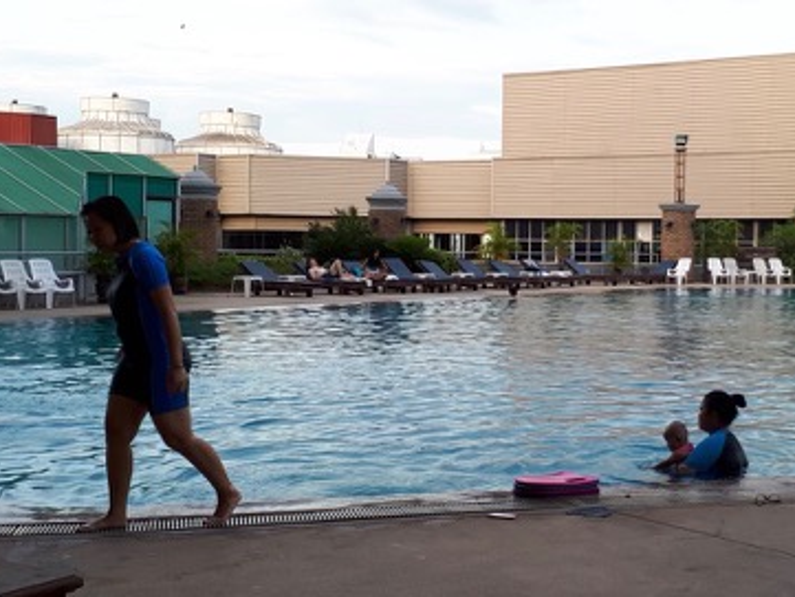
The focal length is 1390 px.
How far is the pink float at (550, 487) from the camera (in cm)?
644.5
